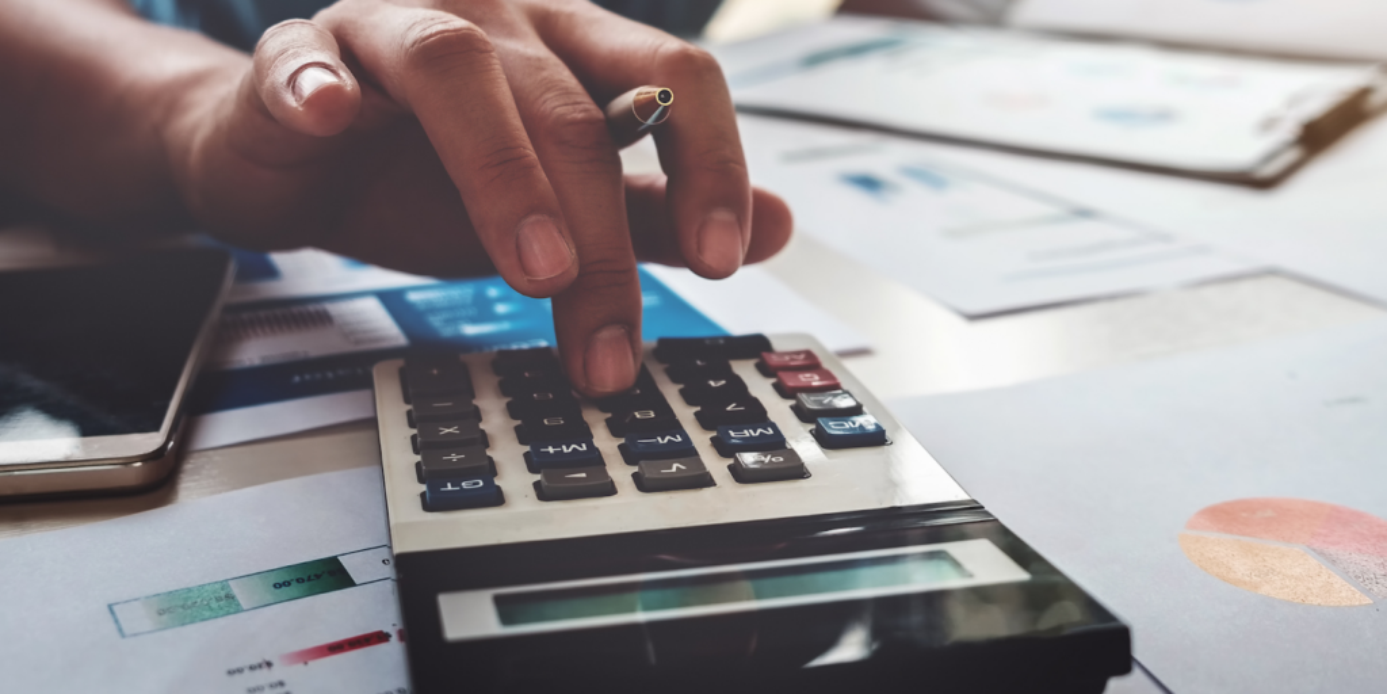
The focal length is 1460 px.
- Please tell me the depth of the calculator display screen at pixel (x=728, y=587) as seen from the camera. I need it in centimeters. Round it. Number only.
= 25
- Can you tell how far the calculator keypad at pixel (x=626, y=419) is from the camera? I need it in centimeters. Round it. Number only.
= 31
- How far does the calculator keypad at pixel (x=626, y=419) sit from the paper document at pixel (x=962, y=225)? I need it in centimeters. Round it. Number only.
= 24
